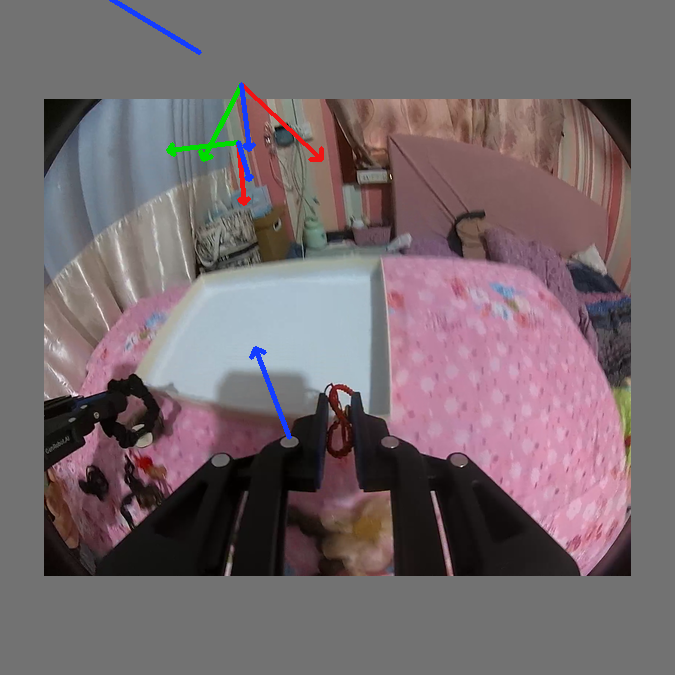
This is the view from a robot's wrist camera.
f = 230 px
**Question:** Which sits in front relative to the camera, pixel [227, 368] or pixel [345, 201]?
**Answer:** pixel [227, 368]

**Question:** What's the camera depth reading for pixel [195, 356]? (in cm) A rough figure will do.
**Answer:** roughly 27 centimetres

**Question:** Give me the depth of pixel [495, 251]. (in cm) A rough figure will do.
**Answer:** roughly 69 centimetres

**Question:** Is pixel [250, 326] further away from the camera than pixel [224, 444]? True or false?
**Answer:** true

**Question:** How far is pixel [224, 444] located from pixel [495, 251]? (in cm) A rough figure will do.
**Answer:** roughly 100 centimetres

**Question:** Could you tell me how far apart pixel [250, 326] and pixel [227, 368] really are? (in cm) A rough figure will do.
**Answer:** roughly 7 centimetres

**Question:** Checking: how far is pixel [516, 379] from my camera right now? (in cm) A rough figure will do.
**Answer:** roughly 19 centimetres

